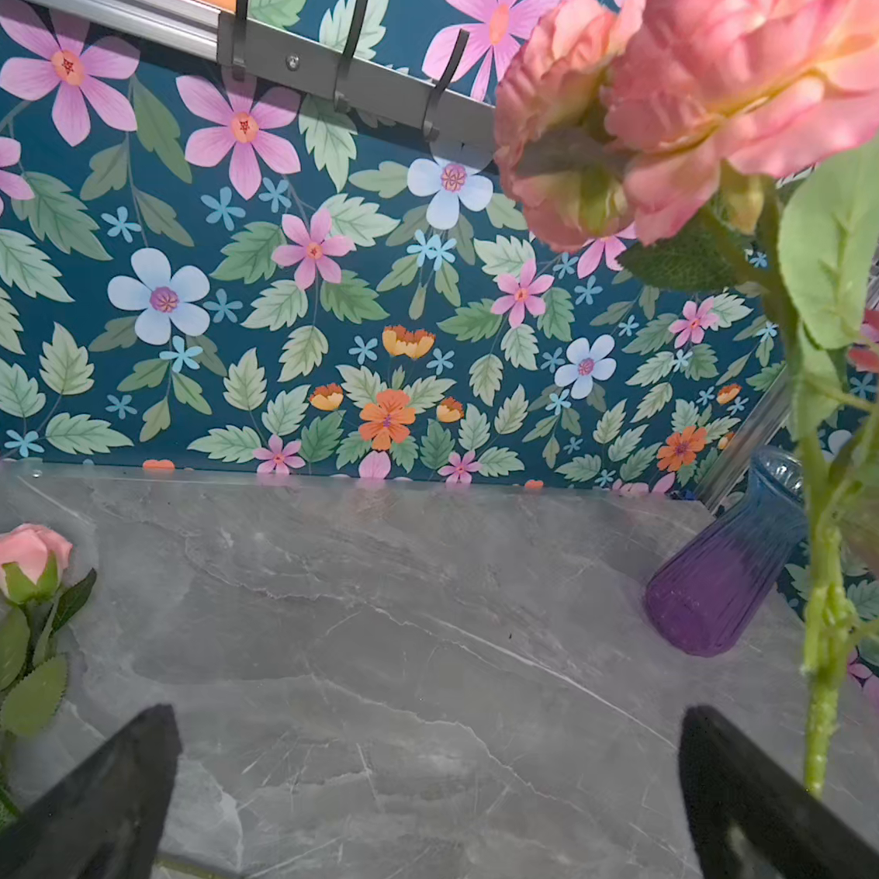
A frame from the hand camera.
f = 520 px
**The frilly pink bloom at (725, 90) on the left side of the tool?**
no

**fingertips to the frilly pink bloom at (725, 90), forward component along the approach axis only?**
about 7 cm

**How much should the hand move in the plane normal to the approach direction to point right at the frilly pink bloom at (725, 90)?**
6 cm to the right / 10 cm up

